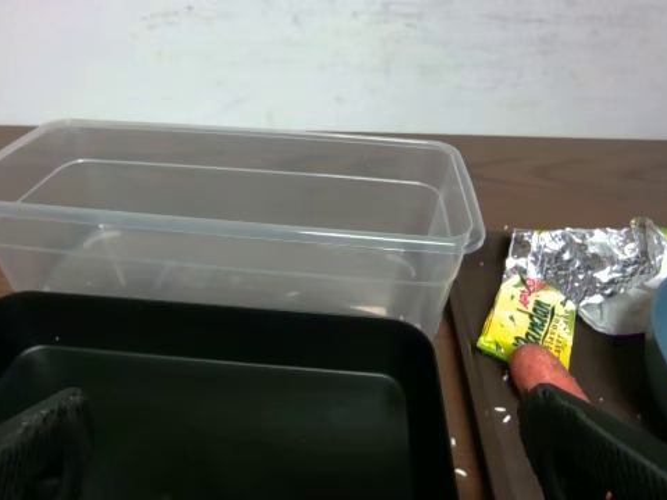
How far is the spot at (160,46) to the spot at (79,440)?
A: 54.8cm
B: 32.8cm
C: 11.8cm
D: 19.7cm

A

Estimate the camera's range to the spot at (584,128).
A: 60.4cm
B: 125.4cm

A

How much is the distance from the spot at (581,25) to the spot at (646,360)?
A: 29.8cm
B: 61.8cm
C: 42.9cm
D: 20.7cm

C

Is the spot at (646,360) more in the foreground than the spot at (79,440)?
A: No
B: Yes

A

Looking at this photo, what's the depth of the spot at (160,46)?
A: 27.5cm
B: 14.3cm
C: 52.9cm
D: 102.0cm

C

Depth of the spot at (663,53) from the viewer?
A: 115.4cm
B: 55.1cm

B

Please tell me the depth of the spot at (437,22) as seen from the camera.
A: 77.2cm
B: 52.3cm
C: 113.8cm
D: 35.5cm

B

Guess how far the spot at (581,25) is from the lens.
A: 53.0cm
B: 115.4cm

A

